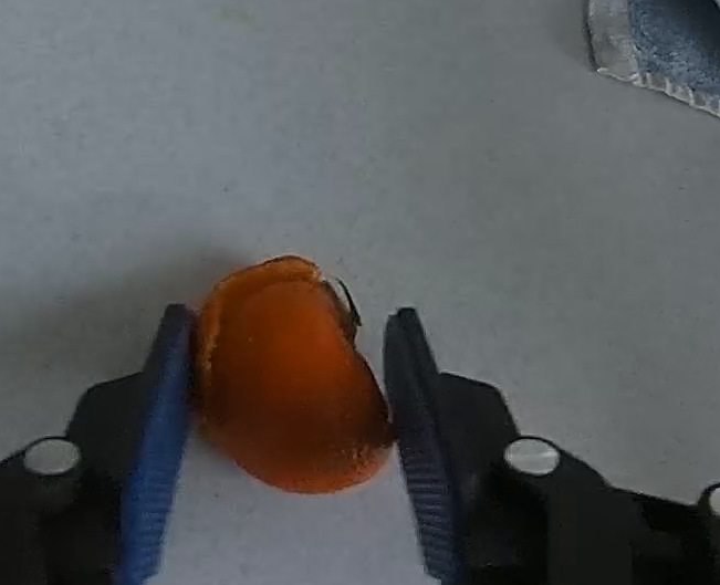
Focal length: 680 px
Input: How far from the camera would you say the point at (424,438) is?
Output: about 0.095 m
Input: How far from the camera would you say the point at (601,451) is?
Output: about 0.140 m
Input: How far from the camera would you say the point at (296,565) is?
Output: about 0.120 m
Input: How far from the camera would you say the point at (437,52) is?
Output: about 0.162 m
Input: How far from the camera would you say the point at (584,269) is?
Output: about 0.152 m
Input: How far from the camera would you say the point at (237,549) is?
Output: about 0.118 m
